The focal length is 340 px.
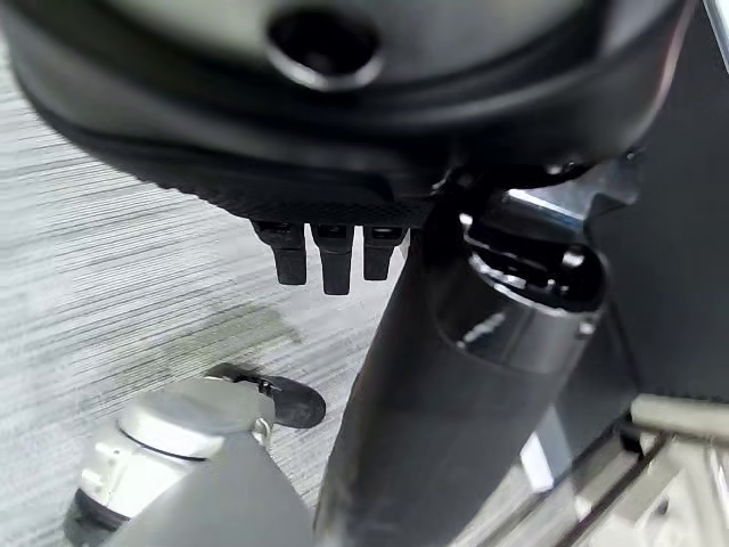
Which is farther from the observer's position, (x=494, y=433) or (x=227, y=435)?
(x=227, y=435)

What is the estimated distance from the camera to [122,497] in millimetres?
215

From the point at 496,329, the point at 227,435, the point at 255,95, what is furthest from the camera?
the point at 227,435

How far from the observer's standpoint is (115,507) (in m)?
0.215

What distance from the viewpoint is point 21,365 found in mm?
476

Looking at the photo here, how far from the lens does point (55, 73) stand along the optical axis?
0.048 meters

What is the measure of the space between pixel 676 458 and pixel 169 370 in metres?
1.054

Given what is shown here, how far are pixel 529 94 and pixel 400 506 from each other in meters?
0.104

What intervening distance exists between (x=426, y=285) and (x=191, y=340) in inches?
22.77

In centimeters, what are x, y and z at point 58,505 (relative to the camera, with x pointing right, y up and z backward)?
(-45.9, -31.1, -48.2)

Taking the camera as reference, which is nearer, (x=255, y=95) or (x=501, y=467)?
(x=255, y=95)

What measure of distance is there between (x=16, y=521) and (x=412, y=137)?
741 mm

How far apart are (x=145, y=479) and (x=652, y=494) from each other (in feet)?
3.176

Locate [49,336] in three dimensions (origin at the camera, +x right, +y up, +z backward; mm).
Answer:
(-474, -72, -491)

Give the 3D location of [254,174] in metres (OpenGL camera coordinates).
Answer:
(-0.024, 0.021, -0.065)

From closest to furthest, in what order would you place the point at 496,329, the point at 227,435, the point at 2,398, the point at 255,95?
the point at 255,95
the point at 496,329
the point at 227,435
the point at 2,398

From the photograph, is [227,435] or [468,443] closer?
[468,443]

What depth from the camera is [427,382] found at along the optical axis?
86 mm

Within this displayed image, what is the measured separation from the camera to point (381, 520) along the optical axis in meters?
0.104

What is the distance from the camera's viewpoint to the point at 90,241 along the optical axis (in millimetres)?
518

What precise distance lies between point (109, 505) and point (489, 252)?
28.0cm

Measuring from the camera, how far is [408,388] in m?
0.091

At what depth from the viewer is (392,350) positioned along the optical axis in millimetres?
94
